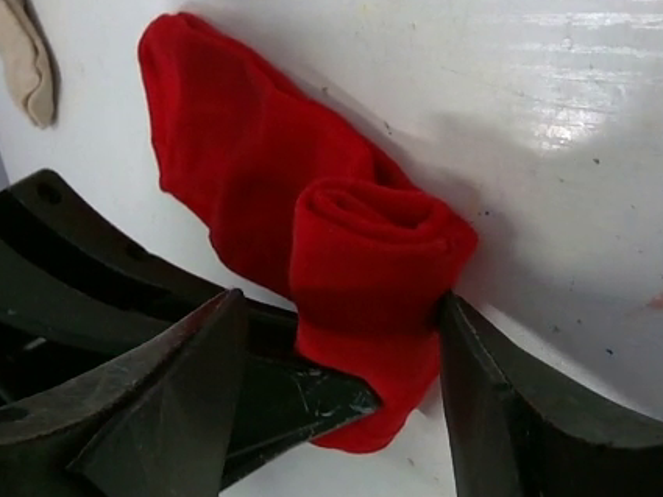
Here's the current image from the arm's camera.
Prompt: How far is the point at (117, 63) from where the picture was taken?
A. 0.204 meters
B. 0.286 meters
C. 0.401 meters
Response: B.

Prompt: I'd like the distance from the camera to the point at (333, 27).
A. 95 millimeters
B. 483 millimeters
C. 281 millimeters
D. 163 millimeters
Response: D.

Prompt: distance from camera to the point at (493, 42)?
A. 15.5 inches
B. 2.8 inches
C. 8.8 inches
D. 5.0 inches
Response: D.

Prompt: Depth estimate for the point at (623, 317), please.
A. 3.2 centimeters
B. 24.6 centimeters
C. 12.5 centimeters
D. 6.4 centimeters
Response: C.

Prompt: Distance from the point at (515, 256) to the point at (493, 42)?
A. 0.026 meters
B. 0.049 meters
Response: B.

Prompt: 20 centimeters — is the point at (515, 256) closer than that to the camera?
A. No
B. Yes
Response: B.

